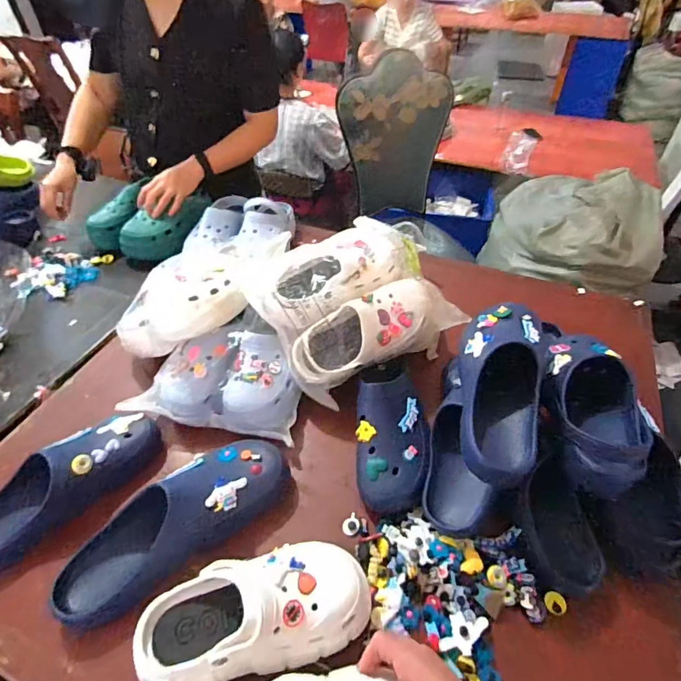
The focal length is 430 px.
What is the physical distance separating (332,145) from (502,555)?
1772mm

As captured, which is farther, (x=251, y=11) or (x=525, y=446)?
(x=251, y=11)

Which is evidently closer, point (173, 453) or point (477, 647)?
point (477, 647)

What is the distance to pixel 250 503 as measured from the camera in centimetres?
60.0

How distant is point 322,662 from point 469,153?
252.3cm

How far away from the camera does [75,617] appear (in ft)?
1.760

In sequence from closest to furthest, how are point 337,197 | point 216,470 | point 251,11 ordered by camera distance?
point 216,470, point 251,11, point 337,197

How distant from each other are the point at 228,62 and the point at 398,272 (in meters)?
0.720

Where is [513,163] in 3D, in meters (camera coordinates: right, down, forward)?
(0.764, -0.785, 1.842)

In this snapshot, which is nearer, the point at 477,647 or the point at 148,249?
the point at 477,647

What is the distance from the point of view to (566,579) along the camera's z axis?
0.554 metres

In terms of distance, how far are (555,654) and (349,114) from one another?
1.579 meters

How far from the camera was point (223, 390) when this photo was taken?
69.3cm

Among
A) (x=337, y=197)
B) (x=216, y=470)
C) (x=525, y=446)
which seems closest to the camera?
(x=525, y=446)

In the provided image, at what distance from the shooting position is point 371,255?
739 mm

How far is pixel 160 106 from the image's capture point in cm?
106.1

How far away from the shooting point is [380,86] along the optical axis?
1.463 meters

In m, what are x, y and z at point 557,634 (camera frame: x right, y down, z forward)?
(0.258, 0.345, 0.530)

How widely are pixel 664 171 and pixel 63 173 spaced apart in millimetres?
2577

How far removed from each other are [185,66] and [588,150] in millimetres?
1814

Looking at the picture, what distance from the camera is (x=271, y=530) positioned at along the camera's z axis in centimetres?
61.4

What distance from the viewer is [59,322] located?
2.989ft

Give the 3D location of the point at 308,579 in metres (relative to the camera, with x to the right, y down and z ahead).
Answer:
(-0.035, 0.266, 0.509)
